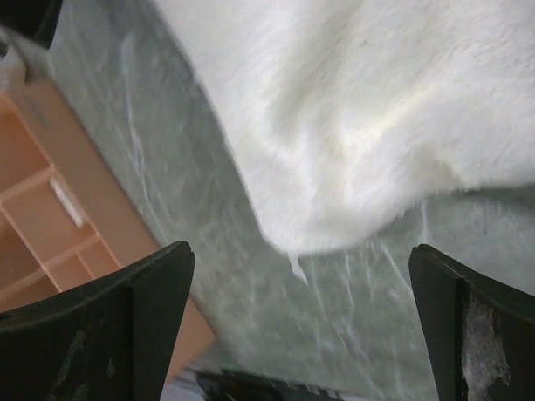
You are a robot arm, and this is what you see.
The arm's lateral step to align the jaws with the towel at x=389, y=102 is 34 mm right.
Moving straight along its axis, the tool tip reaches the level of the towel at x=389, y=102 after 43 mm.
